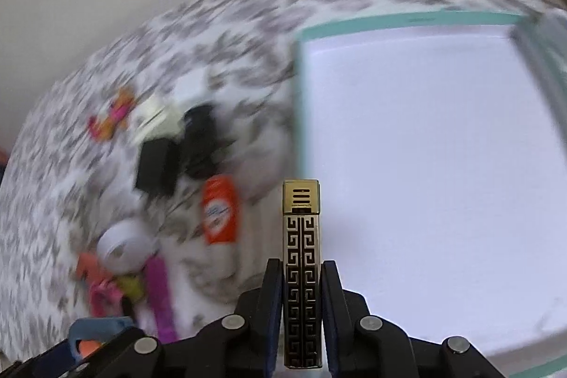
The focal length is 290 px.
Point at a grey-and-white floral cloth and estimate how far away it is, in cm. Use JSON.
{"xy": [68, 186], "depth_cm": 32.0}
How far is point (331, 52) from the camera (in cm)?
24.9
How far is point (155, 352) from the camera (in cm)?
6.2
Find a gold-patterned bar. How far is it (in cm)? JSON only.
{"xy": [301, 315], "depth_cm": 10.4}
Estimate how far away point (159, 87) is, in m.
0.318
